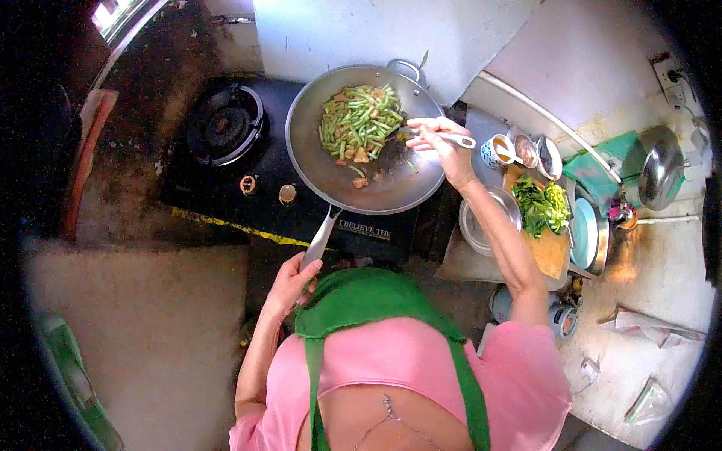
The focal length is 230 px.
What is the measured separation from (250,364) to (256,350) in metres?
0.030

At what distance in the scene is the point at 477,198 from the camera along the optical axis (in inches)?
12.72

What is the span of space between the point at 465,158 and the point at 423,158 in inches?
8.52

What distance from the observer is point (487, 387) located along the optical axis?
15.4cm

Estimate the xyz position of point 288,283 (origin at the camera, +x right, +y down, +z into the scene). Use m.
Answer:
(-0.131, 0.087, 0.348)

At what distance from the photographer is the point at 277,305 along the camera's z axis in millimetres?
331

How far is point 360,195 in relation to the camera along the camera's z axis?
492 millimetres

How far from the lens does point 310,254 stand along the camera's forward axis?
391mm

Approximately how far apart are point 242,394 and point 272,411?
0.577 ft

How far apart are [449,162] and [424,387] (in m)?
0.289

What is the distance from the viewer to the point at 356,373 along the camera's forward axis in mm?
189

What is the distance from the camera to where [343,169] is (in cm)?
50.9

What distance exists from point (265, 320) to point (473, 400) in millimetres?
310

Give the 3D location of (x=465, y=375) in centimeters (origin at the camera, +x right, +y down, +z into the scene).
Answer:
(9.1, 14.0, 17.5)

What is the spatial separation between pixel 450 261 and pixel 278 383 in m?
0.477

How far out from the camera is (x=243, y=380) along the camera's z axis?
0.280 m

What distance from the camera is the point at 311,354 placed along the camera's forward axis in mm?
204

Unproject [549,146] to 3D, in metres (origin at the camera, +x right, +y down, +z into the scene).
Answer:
(0.621, -0.288, 0.583)
